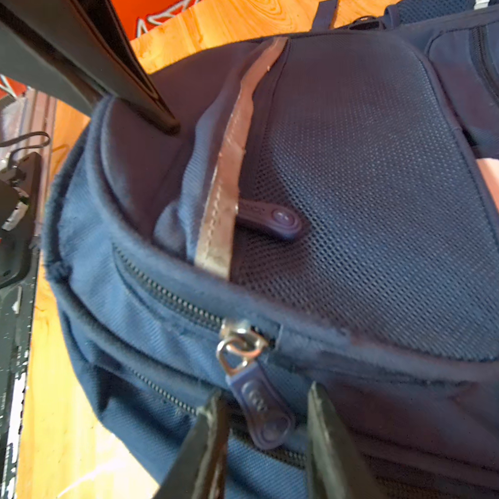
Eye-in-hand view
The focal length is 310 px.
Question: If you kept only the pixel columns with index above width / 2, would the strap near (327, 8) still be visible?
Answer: yes

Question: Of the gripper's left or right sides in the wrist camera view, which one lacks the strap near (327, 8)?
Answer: left

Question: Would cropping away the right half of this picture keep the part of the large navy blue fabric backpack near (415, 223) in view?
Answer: no

